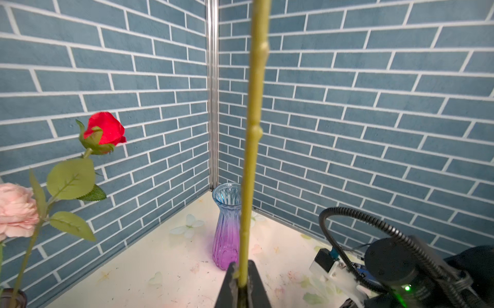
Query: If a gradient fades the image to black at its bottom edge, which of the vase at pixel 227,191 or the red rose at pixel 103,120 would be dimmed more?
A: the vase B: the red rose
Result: A
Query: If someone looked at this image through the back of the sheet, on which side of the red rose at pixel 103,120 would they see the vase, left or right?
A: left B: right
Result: A
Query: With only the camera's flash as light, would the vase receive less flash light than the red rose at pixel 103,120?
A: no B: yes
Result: B
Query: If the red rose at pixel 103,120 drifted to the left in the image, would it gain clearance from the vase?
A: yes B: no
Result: A
